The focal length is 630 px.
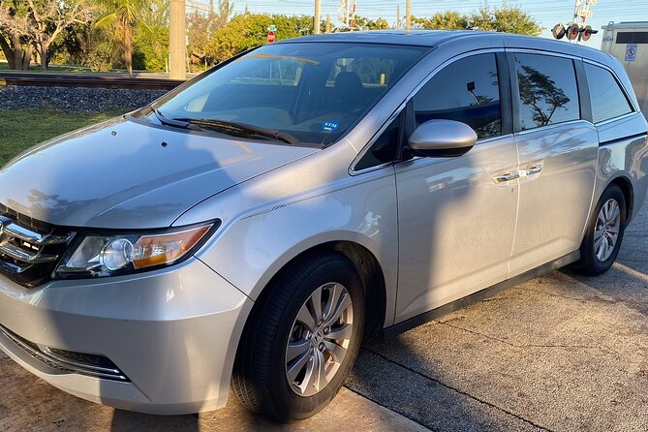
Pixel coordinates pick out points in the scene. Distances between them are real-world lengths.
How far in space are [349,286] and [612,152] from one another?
9.10ft

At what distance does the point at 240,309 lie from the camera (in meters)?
2.47

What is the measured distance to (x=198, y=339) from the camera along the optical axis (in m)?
2.39

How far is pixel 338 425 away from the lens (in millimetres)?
2920

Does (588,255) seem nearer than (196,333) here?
No

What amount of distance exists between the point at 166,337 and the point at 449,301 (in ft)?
5.91

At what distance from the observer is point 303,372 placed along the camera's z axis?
9.46 ft

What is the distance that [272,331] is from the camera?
2584 mm

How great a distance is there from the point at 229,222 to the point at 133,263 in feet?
1.29

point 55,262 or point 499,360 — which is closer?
point 55,262

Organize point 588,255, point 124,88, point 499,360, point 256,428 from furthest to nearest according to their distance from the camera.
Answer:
point 124,88 > point 588,255 > point 499,360 > point 256,428

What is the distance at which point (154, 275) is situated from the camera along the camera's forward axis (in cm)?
235

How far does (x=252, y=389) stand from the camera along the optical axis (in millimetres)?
2666

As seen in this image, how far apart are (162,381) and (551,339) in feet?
8.42

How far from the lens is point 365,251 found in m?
3.01

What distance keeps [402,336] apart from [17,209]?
228 centimetres

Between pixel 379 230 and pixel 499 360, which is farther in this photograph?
pixel 499 360

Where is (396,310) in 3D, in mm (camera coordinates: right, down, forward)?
(376, 488, 3270)

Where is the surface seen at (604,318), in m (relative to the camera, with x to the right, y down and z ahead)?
(1.93, 0.70, 4.35)

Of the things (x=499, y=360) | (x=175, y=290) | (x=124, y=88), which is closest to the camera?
(x=175, y=290)

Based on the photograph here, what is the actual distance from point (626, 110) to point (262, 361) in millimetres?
3985

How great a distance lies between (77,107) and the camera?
43.4 feet

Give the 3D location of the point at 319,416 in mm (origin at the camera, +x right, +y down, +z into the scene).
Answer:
(-23, 951, 2990)
